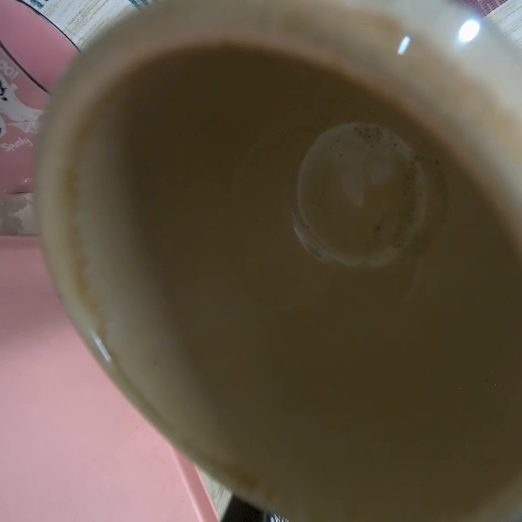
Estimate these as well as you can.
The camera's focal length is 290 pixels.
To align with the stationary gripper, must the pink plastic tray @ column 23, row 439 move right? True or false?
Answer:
True
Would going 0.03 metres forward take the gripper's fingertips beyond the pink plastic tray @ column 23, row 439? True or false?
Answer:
False
